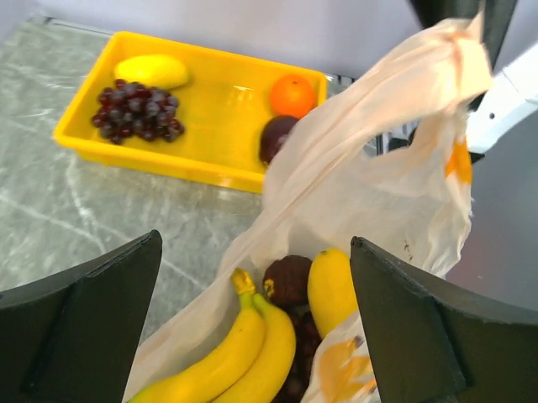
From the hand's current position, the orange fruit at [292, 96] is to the right.
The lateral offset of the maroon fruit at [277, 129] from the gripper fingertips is 1.6 centimeters to the right.
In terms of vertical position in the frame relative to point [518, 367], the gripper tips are further up.
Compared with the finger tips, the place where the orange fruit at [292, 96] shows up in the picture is higher.
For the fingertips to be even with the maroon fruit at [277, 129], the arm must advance 31.3 centimeters.
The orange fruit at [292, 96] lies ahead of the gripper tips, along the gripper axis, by 39.3 centimeters.
